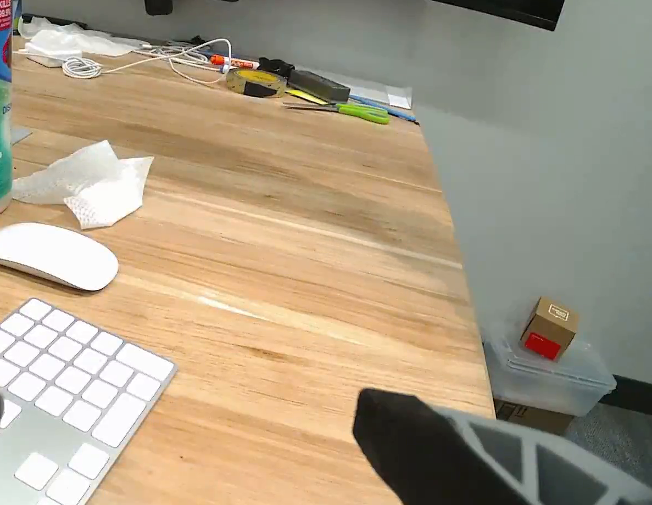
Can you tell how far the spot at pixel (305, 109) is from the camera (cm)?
94.6 cm

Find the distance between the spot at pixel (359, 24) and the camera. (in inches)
48.6 in

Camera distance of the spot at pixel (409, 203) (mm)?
672 mm

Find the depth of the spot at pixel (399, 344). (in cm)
41.9 cm

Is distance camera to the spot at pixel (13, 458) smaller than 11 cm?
no

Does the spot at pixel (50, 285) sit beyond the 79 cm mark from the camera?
no

